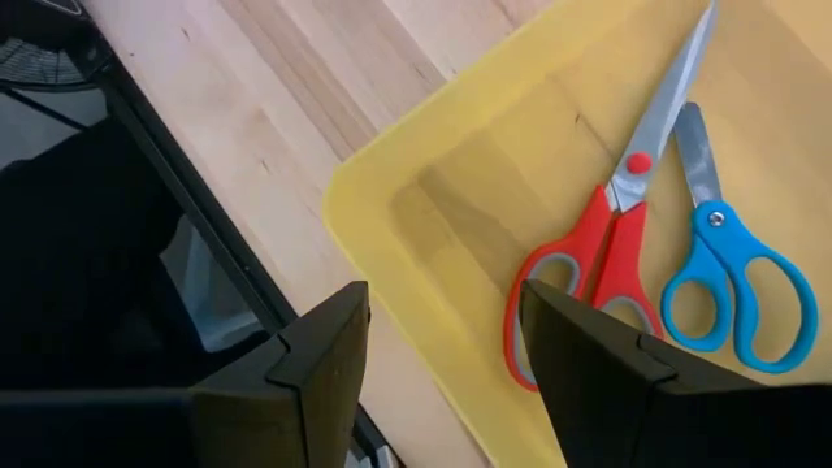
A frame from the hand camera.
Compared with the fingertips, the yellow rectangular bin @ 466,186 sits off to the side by 0.016m right.
